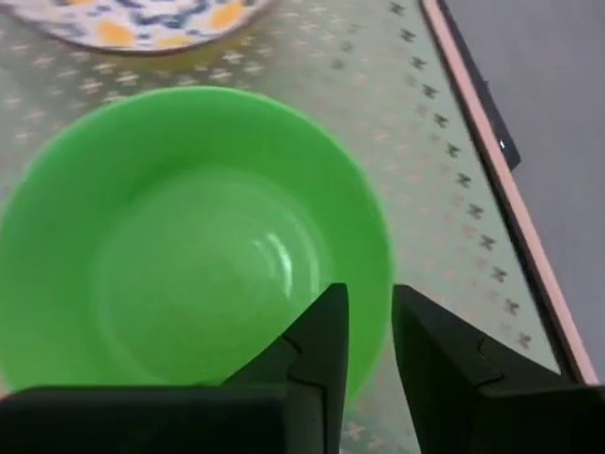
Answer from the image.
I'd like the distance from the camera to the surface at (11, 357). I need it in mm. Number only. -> 115
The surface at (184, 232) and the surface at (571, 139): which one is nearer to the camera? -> surface at (184, 232)
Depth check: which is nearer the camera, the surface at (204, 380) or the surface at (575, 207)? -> surface at (204, 380)
